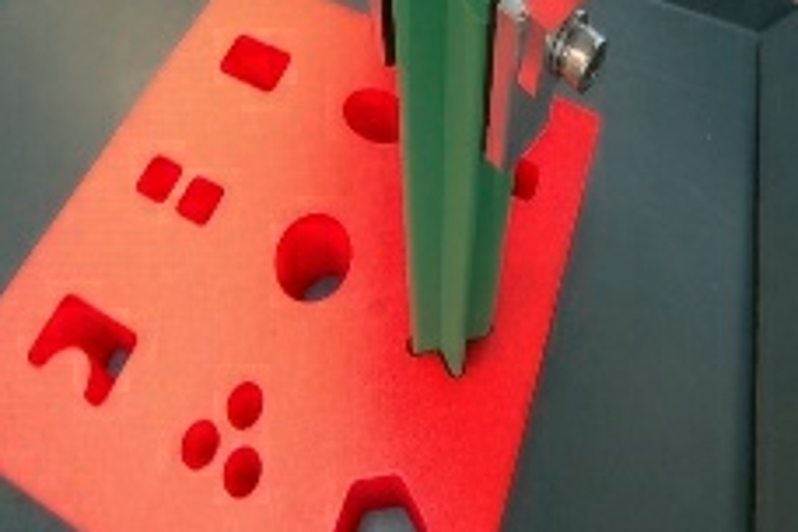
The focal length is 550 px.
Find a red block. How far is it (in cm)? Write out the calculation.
Pixel: (204, 369)
Edges: (57, 224), (523, 425)
Apparent span = sqrt((523 - 57)^2 + (425 - 224)^2) = 508 px
Actual span: about 22.7 cm
Depth = focal length * actual span / apparent span = 550 * 22.7 / 508 = 24.6 cm
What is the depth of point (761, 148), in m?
0.342
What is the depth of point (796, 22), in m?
0.354
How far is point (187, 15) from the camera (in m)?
0.384
